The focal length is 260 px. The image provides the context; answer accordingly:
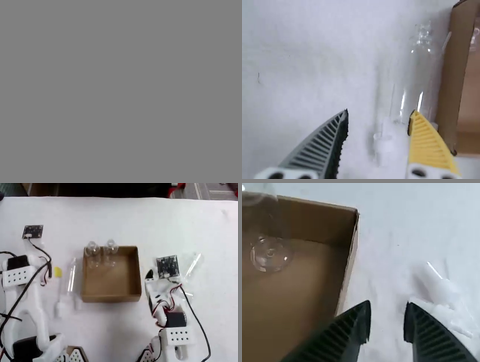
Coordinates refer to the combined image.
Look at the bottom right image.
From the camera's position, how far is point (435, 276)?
0.250 metres

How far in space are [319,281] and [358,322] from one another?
134mm

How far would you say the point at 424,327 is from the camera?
11.1 cm

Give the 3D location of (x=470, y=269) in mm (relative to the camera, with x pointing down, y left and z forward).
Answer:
(-3, -115, 263)

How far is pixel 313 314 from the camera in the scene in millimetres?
234

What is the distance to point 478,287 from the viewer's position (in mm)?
252

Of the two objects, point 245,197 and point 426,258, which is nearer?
point 245,197

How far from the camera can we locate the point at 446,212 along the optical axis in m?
0.305

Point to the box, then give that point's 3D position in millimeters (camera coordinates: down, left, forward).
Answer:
(350,259), at (-11, 9, 229)

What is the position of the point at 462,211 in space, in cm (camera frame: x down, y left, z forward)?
(-7.4, -12.3, 30.6)

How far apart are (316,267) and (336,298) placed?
39 millimetres

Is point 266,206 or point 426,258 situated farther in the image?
point 426,258

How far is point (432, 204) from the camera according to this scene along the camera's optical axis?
12.23 inches

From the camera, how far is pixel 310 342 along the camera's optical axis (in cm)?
10.4

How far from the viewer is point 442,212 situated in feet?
0.997

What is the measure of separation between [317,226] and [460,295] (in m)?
0.153

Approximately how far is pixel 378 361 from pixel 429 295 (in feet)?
0.256

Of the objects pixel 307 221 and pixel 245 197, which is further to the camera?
pixel 307 221
